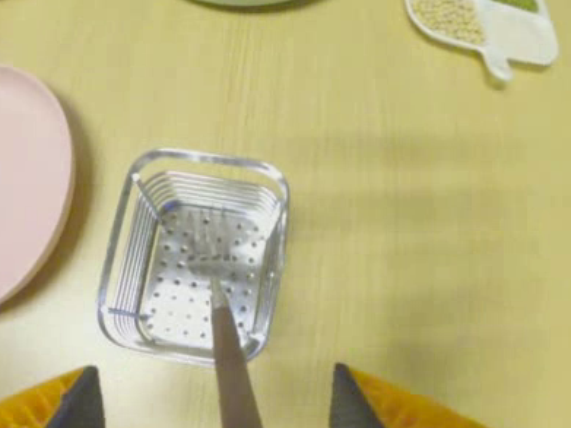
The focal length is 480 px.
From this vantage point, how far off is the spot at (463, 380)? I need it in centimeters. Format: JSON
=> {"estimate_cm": 29.0}
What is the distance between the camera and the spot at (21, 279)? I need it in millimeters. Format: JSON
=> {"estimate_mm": 253}
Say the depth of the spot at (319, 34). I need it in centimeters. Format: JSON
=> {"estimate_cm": 37.1}
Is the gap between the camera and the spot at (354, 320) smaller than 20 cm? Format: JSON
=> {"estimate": false}
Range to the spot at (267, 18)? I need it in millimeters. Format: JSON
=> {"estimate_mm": 372}
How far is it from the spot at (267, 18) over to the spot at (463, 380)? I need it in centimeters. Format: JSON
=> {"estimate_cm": 35.3}
